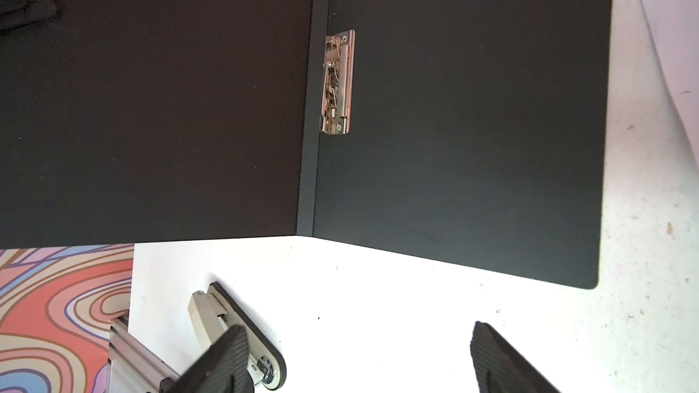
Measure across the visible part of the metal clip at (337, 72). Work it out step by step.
True span ≈ 10.1 cm
Edges: (334, 134), (340, 33)
Span in the image = sqrt((340 - 334)^2 + (134 - 33)^2) = 101 px
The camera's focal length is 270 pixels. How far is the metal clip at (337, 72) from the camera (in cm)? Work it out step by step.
Depth = focal length * true span / span in the image = 270 * 10.1 / 101 = 27.0 cm
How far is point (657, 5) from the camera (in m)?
0.17
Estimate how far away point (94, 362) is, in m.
0.52
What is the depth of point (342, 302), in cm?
27.9
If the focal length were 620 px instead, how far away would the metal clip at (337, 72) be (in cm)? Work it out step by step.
Depth = focal length * true span / span in the image = 620 * 10.1 / 101 = 62.0 cm
